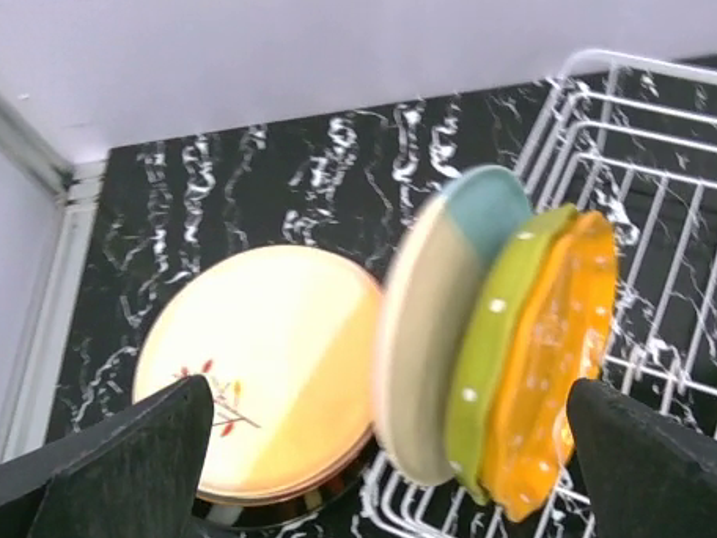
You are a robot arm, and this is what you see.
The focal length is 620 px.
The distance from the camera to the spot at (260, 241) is 24.0 inches.
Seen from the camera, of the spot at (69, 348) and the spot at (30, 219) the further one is the spot at (30, 219).
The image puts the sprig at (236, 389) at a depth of 18.4 inches.
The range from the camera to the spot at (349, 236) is 23.3 inches.
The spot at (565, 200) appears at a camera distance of 22.1 inches.
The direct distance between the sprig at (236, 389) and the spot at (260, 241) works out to 7.3 inches.
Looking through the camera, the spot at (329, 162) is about 25.4 inches away.
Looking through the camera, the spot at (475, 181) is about 14.2 inches away.
